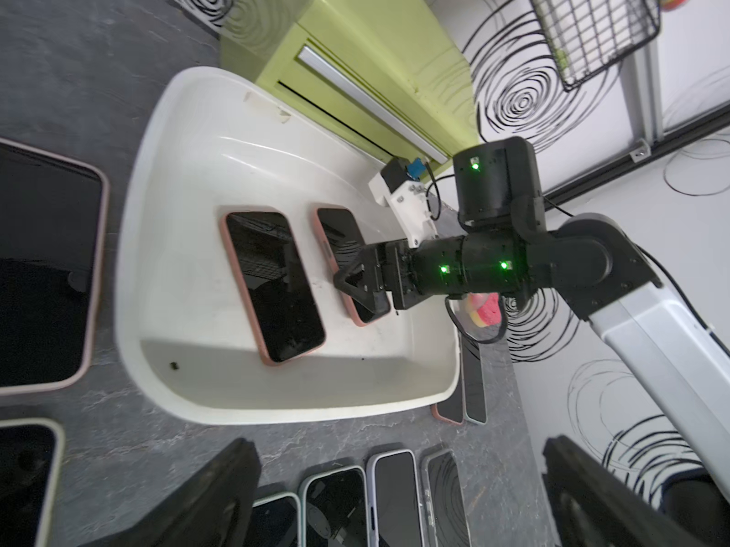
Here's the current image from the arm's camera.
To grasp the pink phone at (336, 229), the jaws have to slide left.
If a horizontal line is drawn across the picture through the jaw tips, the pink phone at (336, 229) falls above it.
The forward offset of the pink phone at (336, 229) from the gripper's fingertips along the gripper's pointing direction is 320 mm.
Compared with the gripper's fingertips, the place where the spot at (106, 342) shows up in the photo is higher.
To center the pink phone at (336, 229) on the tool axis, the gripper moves 81 mm to the left and 40 mm down.
